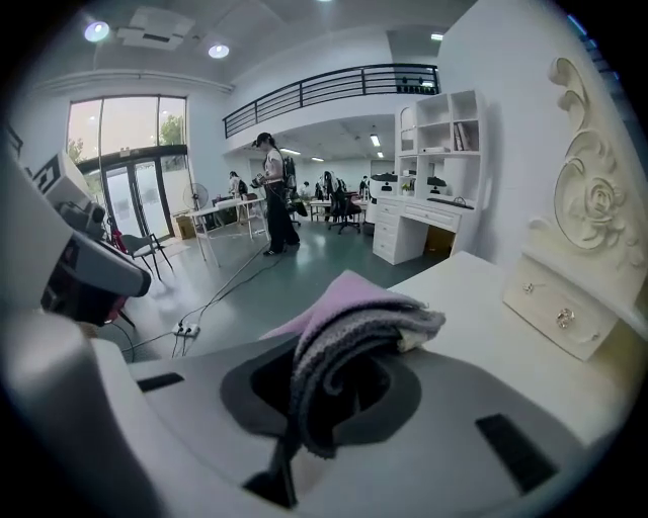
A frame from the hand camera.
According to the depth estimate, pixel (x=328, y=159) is 4.42 m from the camera.
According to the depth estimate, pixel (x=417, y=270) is 1.56 m from the camera.
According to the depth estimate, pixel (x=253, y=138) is 3.33 m from the camera.
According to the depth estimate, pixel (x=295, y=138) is 3.57 m from the camera.
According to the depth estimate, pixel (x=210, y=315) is 1.09 m from the camera.
